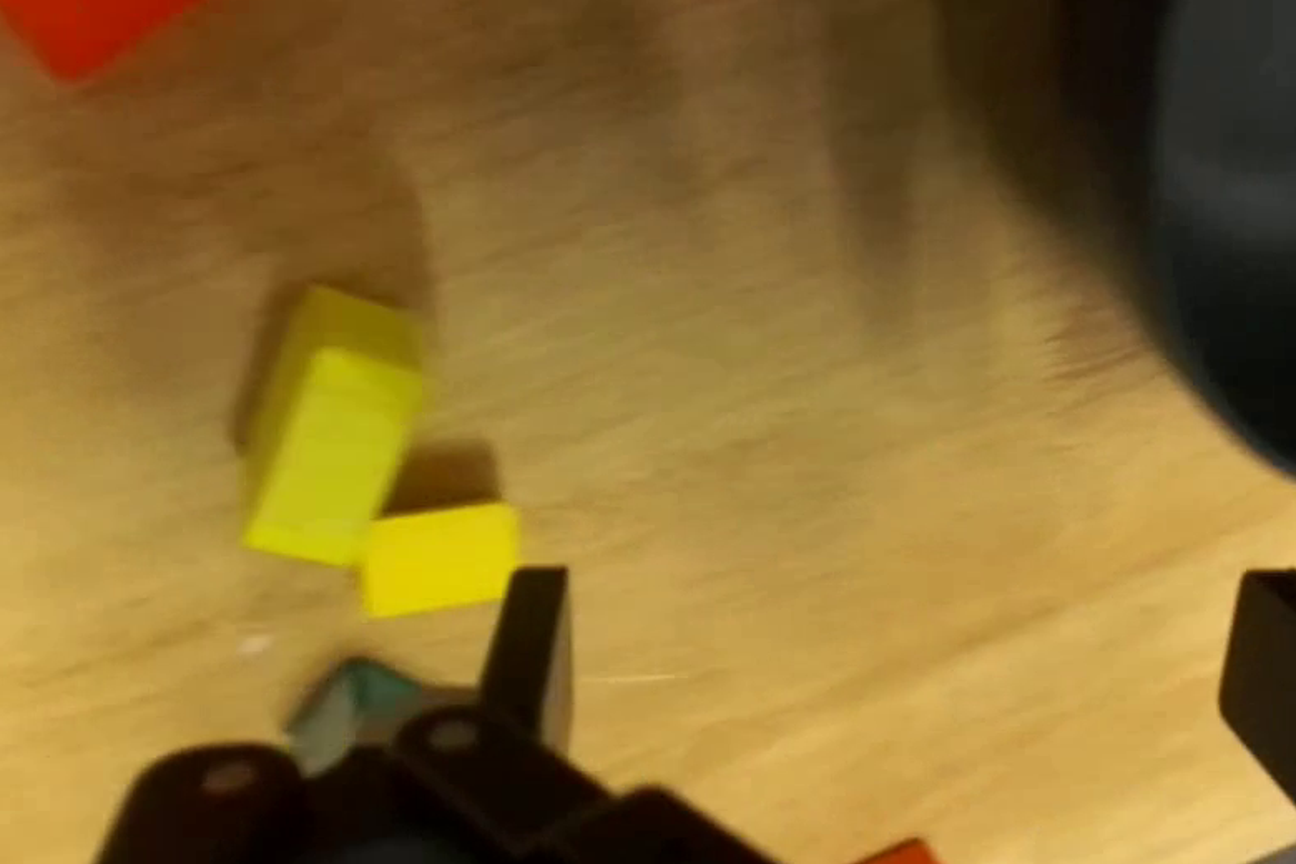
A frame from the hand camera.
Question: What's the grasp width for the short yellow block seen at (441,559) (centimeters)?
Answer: Approx. 2.9 centimeters

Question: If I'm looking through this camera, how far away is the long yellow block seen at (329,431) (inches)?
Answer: Approx. 7.8 inches

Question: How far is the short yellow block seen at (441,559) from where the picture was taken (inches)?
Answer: Approx. 8.8 inches

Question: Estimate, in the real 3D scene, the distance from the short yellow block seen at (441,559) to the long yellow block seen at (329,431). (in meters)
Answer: Approx. 0.036 meters

